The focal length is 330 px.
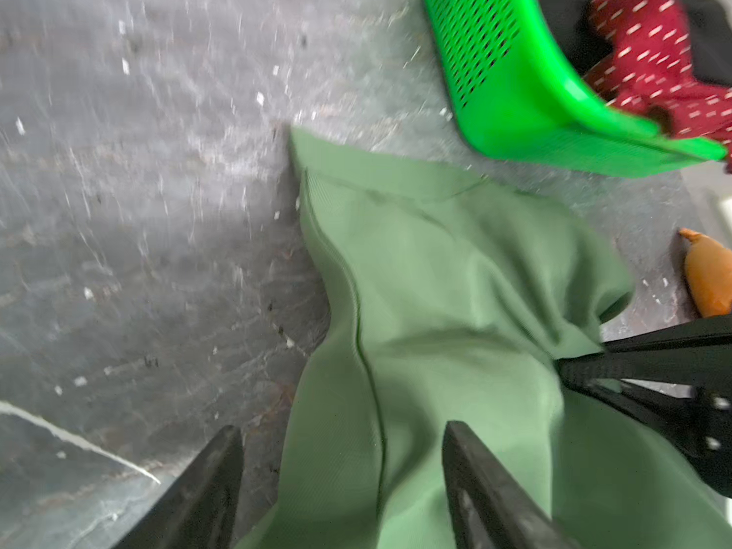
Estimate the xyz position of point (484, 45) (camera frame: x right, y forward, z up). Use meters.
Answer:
(0.085, 0.238, 0.154)

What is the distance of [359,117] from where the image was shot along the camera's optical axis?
0.780ft

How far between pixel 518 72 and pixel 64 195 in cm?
26.5

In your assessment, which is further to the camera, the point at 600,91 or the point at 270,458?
the point at 600,91

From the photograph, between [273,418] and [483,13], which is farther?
[483,13]

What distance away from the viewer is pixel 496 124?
25.9 cm

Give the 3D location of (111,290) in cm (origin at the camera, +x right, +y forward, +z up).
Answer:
(-11.4, 14.0, -0.7)

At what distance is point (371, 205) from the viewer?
204mm

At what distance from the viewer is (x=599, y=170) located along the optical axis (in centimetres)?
36.5

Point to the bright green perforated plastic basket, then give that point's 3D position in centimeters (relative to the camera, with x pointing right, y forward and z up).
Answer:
(511, 93), at (10.1, 23.4, 11.9)

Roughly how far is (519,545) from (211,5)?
0.280 meters

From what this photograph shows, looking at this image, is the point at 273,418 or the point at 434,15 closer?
the point at 273,418

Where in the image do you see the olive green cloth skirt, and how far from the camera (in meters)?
(460, 286), 0.204 meters

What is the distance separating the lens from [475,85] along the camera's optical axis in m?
0.256

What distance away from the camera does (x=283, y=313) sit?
0.176 metres

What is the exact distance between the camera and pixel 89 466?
12.4 cm

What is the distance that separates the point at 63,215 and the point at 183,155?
0.060 m

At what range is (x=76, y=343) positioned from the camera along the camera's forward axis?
0.130 meters

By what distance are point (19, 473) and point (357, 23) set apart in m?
0.322
